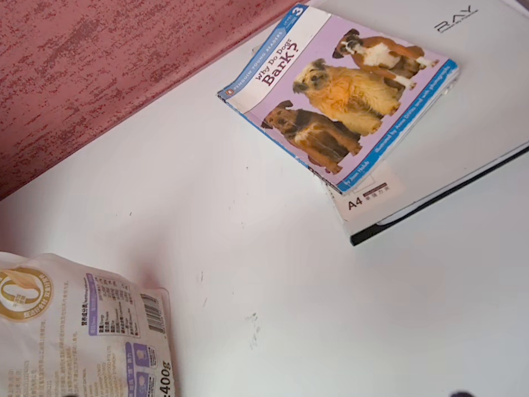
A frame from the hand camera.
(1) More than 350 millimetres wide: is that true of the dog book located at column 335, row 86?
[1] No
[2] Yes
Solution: 1
